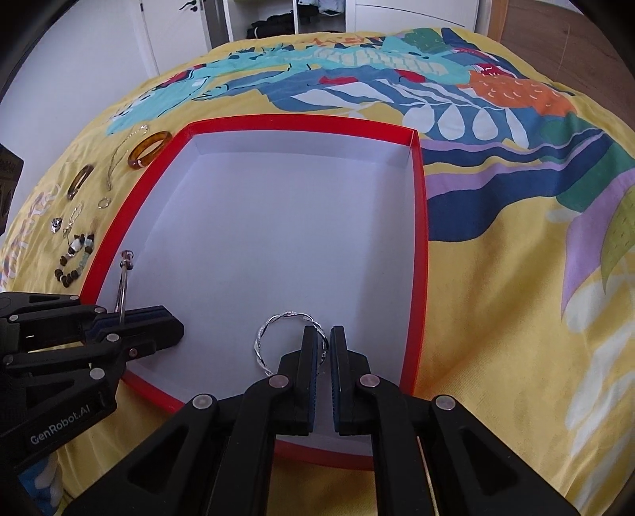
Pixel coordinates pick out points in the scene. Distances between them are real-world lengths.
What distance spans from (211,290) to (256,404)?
9.3 centimetres

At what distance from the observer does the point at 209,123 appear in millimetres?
174

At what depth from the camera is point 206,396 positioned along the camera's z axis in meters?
0.066

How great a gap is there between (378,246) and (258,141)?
0.138 m

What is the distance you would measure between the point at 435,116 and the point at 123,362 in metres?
0.349

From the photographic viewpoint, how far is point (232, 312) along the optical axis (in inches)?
5.23

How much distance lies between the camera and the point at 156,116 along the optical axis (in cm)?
30.7

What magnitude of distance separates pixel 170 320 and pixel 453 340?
0.156 m

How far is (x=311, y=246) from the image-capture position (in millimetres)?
151

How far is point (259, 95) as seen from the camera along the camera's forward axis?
27.1 cm

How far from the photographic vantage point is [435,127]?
21.3 cm

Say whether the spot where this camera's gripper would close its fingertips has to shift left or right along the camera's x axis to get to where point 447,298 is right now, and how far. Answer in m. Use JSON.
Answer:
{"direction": "right", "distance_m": 0.071}

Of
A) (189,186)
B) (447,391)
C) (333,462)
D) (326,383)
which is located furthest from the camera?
(189,186)

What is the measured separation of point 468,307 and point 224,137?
0.760 feet

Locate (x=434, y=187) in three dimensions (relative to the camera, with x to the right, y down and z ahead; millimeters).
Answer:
(88, -66, 171)

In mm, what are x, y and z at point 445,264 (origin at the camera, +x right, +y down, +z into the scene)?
(76, -4, 140)

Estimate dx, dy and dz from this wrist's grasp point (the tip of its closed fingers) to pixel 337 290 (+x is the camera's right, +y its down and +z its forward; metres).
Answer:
(0.007, -0.026, 0.007)

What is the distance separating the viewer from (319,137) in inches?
6.87

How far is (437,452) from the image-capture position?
49mm

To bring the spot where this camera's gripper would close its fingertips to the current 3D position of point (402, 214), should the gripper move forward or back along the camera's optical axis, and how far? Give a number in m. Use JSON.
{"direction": "forward", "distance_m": 0.026}

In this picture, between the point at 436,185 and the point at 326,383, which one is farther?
the point at 436,185

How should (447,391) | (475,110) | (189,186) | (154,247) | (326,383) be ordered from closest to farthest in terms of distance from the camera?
(447,391) < (326,383) < (154,247) < (189,186) < (475,110)

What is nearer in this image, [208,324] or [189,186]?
[208,324]

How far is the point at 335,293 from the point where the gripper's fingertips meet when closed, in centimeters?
2.5

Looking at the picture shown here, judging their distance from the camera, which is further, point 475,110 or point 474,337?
point 475,110

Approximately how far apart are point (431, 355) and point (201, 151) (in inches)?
10.05

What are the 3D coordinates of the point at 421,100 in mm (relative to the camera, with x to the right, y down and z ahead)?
(132, -229, 250)
